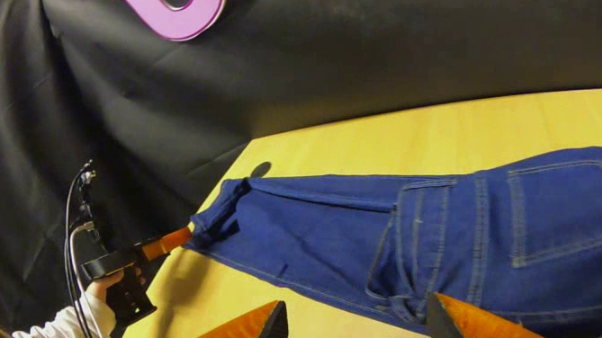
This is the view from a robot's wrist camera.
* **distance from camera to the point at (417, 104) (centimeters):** 50.6
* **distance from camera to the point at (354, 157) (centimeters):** 50.7
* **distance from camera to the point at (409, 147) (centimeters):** 44.8
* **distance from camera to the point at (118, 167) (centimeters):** 90.3
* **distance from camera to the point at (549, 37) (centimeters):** 28.0
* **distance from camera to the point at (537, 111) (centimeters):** 33.9
